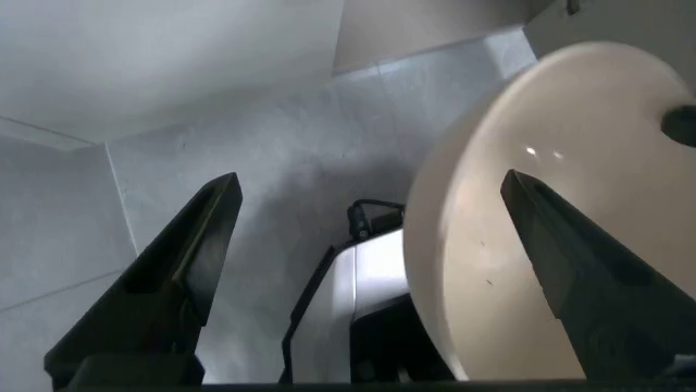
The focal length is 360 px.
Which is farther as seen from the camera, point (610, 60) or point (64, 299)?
point (64, 299)

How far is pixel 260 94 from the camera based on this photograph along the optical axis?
22.56 inches

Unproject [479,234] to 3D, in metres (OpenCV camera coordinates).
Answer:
(0.064, 0.017, 0.170)

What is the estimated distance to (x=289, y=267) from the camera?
0.71m

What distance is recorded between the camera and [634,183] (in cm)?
15.5

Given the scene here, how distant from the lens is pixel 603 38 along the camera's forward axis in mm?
486

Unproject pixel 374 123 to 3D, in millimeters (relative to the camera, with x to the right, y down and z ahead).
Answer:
(58, -159, 735)

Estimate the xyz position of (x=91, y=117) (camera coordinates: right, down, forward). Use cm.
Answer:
(-33.8, -11.0, 46.3)

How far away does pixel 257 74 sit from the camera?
1.627 ft

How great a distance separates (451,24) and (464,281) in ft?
1.84

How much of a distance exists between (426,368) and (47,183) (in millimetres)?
615

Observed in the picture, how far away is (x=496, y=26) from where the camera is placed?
0.61 meters

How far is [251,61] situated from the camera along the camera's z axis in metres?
0.45

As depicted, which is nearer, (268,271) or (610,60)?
(610,60)

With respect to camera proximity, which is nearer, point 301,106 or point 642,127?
point 642,127

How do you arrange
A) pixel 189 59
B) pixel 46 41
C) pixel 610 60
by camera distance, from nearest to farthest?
pixel 610 60 < pixel 46 41 < pixel 189 59

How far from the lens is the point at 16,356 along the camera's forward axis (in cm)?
36.9

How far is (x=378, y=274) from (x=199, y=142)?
1.444ft

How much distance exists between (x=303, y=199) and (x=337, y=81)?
0.25 meters

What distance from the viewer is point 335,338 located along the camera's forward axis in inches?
19.10

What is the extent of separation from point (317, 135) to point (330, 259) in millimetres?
316

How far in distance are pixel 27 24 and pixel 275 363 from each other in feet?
2.11

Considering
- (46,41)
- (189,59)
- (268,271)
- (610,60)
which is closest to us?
(610,60)
